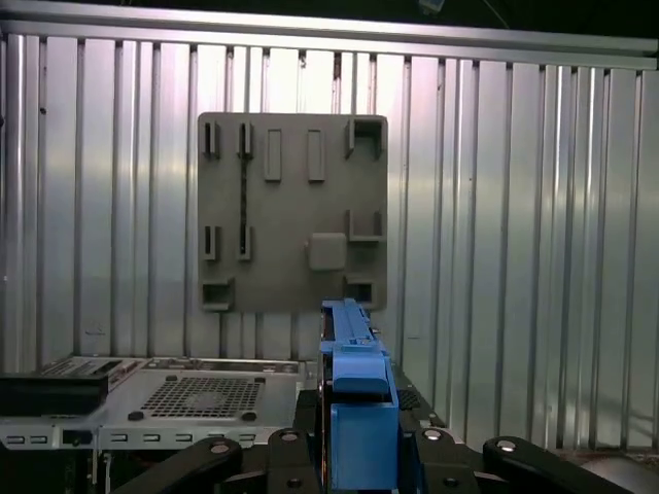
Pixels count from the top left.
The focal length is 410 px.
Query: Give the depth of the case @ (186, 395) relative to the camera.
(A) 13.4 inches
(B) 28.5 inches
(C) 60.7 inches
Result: (A)
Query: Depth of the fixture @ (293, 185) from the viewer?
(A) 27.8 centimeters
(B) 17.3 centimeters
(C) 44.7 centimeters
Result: (C)
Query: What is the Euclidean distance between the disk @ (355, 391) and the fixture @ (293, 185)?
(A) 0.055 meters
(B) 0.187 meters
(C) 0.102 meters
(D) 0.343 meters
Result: (D)
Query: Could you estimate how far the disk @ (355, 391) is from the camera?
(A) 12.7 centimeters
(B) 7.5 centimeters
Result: (A)
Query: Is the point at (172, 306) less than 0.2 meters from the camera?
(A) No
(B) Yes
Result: (A)
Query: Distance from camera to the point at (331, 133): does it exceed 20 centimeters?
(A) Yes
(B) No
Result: (A)
